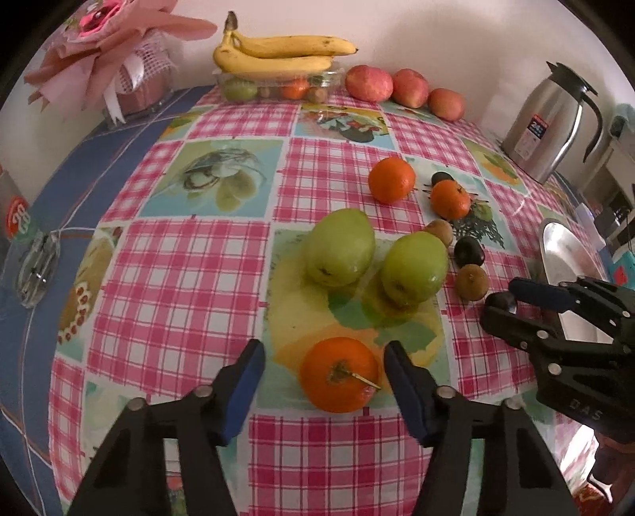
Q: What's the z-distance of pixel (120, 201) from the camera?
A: 16.5 cm
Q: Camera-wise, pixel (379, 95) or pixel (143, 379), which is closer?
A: pixel (143, 379)
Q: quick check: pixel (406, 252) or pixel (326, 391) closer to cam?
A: pixel (326, 391)
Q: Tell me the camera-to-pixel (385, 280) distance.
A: 13.5 cm
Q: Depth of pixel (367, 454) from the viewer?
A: 10.3 cm
